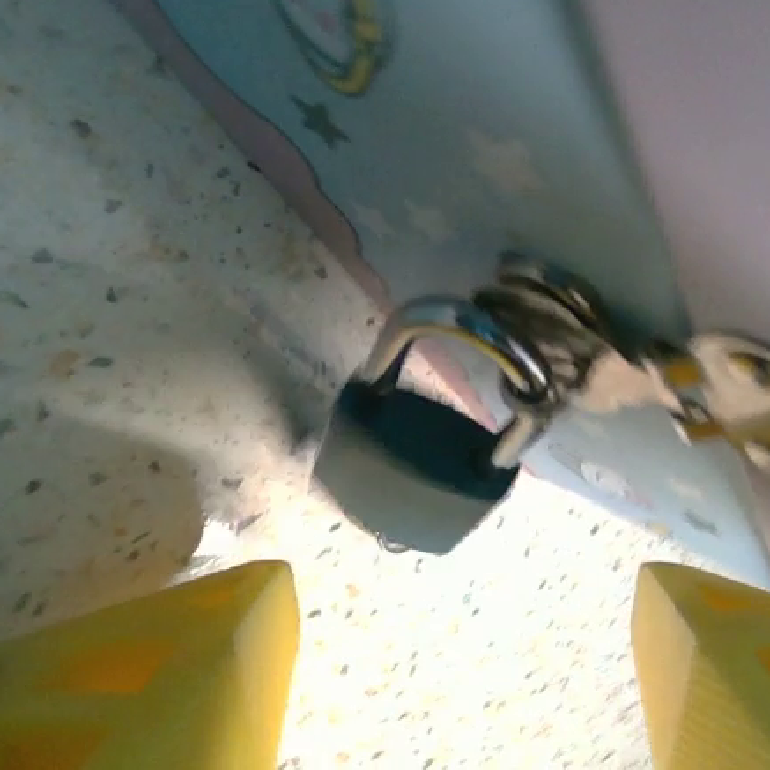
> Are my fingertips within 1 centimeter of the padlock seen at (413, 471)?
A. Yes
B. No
B.
